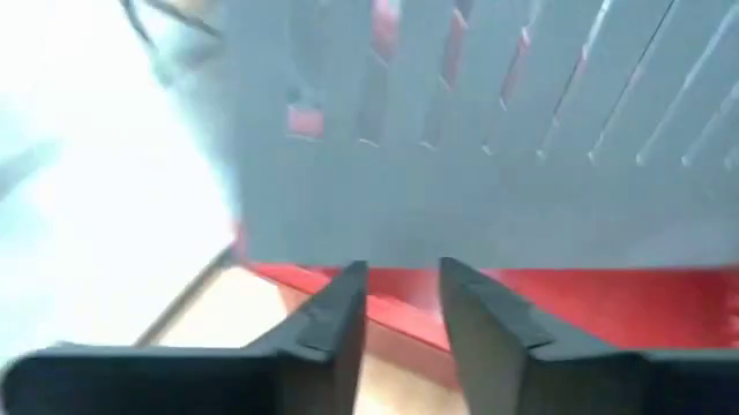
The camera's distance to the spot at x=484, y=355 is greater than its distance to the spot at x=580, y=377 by 1.1 inches.
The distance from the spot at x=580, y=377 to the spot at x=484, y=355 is 1.1 inches.
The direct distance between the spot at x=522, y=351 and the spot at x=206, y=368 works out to 1.8 inches.
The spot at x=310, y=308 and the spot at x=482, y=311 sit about 1.3 inches from each other.
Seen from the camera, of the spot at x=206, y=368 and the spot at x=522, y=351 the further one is the spot at x=522, y=351.
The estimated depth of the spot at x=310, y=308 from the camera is 2.8 inches.
